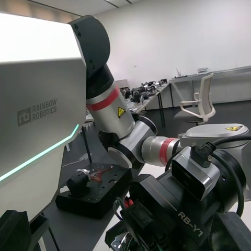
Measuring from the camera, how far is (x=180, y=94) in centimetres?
472.6

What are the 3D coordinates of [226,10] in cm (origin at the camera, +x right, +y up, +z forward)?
(199.7, 227.7, 396.0)

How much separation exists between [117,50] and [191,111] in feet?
10.175

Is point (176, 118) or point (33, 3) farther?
point (33, 3)

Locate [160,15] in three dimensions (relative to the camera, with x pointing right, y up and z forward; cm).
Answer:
(78.1, 242.6, 444.8)

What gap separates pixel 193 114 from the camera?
2598mm

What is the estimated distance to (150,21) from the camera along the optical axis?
14.970ft

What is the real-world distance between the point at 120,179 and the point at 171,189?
73.62 inches

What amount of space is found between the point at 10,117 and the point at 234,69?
15.576 feet

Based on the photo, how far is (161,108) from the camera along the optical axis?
4.185m

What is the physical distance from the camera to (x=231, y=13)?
3.942m

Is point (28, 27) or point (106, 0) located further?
point (106, 0)

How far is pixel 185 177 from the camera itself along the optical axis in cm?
20.6

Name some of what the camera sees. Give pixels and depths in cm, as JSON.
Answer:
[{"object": "plug", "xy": [136, 220], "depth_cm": 22.5}]

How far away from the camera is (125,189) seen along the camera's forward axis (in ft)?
6.956

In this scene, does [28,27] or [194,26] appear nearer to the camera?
[28,27]

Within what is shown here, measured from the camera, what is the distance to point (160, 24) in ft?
14.766

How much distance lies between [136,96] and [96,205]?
5.591ft
